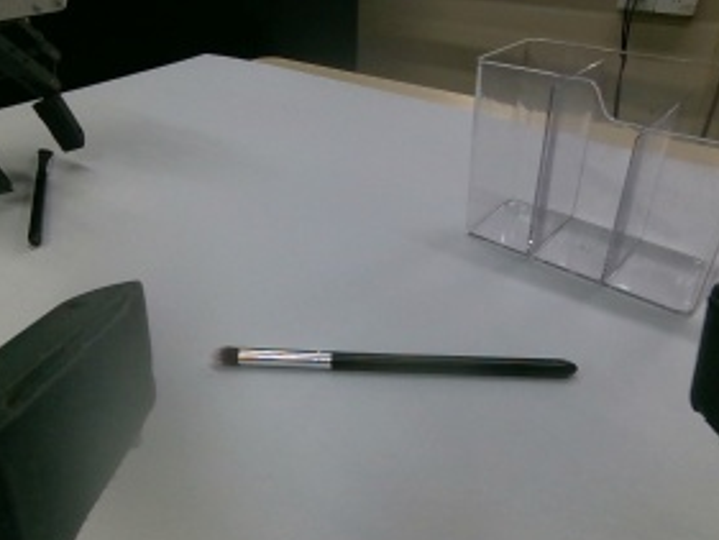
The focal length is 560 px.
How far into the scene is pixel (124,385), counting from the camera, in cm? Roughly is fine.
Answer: about 8 cm
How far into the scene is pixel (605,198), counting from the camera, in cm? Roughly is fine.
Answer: about 26 cm
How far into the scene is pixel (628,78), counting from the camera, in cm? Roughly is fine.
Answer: about 28 cm
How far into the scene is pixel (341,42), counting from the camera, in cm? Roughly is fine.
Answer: about 142 cm
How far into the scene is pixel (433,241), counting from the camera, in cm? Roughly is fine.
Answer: about 32 cm
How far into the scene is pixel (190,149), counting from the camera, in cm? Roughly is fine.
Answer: about 45 cm
